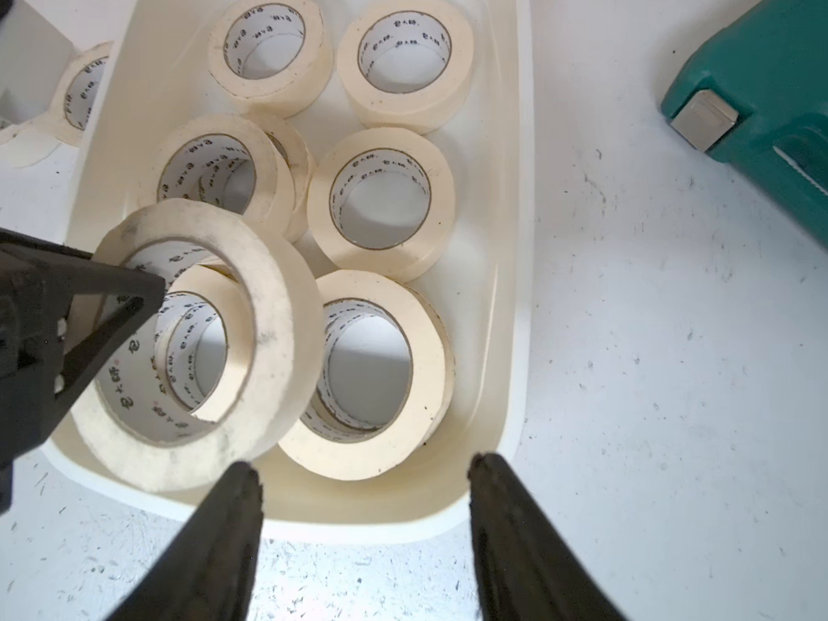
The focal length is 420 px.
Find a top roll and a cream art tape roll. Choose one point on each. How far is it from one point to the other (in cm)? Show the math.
Top roll: at (275, 18), depth ≈ 42.2 cm
Cream art tape roll: at (404, 60), depth ≈ 40.4 cm
Difference across the image ≈ 13.6 cm
Depth difference = 42.2 − 40.4 = 1.8 cm
Total distance = √(difference across the image² + depth difference²) = √(13.6² + 1.8²) = 13.7 cm
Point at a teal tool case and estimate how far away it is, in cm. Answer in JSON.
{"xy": [813, 94], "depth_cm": 28.2}
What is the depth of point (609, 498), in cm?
28.1
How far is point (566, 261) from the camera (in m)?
0.329
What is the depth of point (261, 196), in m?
0.308
